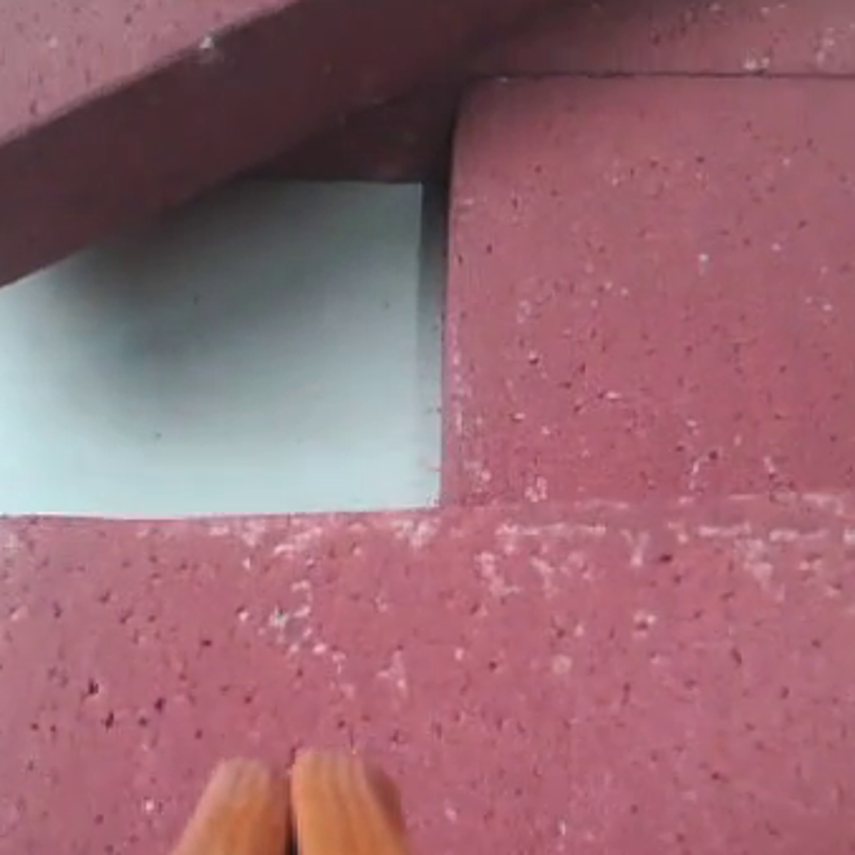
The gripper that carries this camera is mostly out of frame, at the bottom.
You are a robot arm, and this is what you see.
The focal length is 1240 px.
Q: Is the brick located at <727, 283> leftward or rightward of the gripper?
A: I'd say right.
Q: Looking at this wrist-camera photo, should the end effector go up or down to be pointed right at the brick located at <727, 283>?
A: Go up.
Q: What's the approach-axis offset to the brick located at <727, 283> from the fingertips?
A: Around 18.8 centimeters forward.
